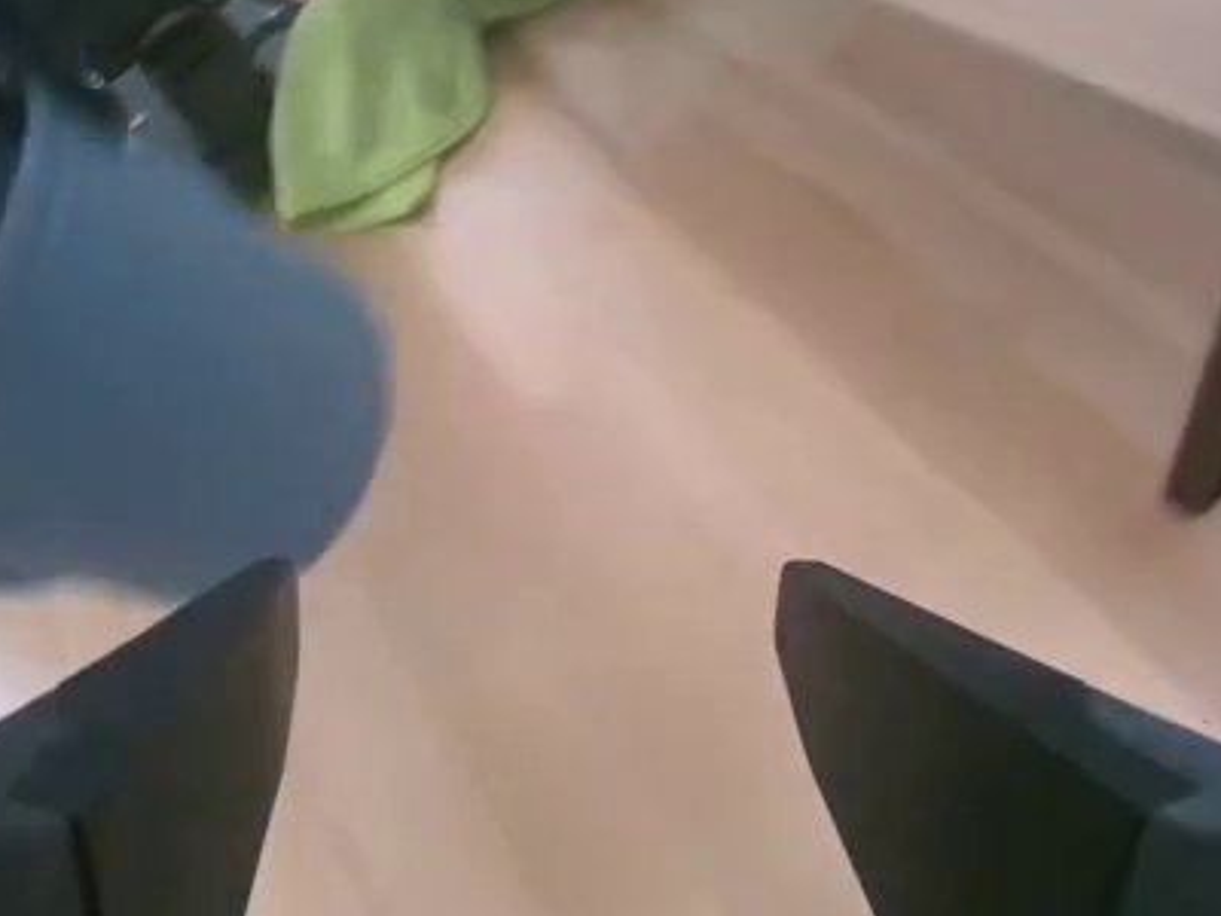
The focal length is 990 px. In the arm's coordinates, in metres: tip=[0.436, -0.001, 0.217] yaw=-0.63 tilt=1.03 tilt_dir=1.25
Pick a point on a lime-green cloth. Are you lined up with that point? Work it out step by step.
Lime-green cloth: pixel (386, 77)
Where the gripper would land if lowered straight down: (863, 905)
Gap right in the picture ~ -0.139 m
Gap up in the picture ~ 0.381 m
Picture right, in the arm's axes = (cos(yaw), sin(yaw)) = (cos(-0.63), sin(-0.63)) = (0.808, -0.589)
Picture up, in the arm's axes = (-sin(yaw), cos(yaw)) = (0.589, 0.808)
Move = gap right * picture right + gap up * picture up = -0.139 * (0.808, -0.589) + 0.381 * (0.589, 0.808) = (0.112, 0.390) m
New position = tip + move = (0.436, -0.001) + (0.112, 0.390) = (0.548, 0.389) m
Length of the move = sqrt(0.112**2 + 0.390**2) = 0.406 m
Lined up (within 0.02 m)? 0.406 >= 0.02, so no
